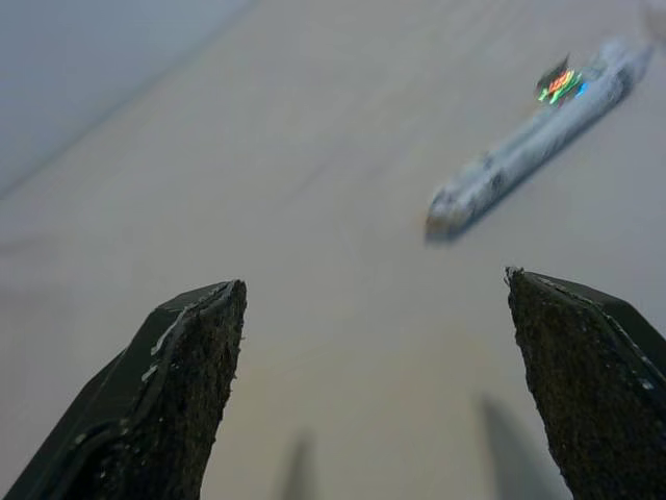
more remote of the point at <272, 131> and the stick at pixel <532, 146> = The point at <272, 131>.
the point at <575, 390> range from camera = 76 millimeters.
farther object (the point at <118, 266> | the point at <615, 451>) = The point at <118, 266>.
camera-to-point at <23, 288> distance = 385 millimeters.
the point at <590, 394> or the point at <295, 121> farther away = The point at <295, 121>.
